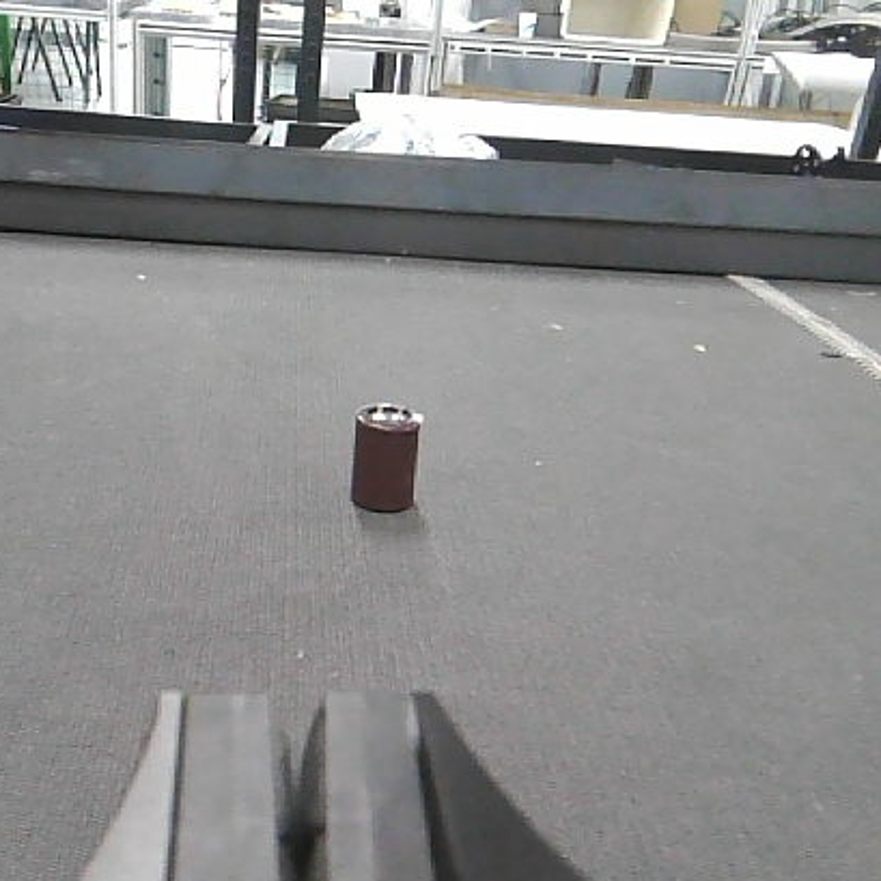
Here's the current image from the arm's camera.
If the camera's axes are x right, y down, z forward, what are the coordinates of the cylindrical capacitor relative to the camera, in cm? (3.9, -1.0, 46.7)
